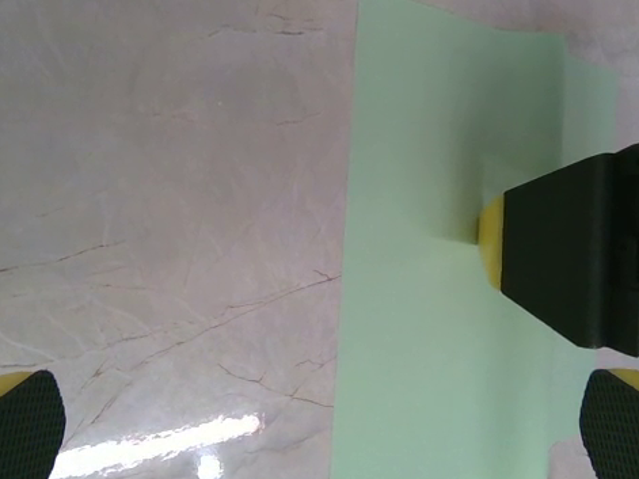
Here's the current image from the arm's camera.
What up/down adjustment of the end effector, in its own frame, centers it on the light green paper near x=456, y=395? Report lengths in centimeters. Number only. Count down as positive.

10.2

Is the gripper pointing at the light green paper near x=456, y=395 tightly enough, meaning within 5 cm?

No.

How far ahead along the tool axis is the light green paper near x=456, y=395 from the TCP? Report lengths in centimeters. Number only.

9.7

